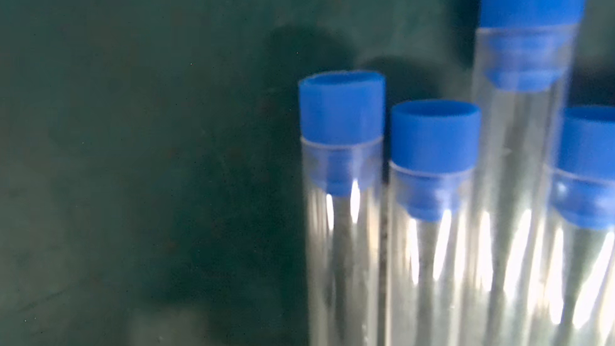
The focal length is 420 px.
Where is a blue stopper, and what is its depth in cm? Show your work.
Position in the image: (609, 139)
Edges: (594, 229), (614, 107)
Span in pixels = sqrt((614 - 594)^2 + (229 - 107)^2) = 124 px
Actual span: about 2.1 cm
Distance from the camera = focal length * actual span / span in pixels = 420 * 2.1 / 124 = 7.1 cm
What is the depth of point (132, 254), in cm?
9.3
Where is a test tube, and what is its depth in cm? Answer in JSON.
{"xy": [341, 99], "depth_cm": 7.5}
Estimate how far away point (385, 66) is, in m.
0.08
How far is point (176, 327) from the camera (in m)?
0.10
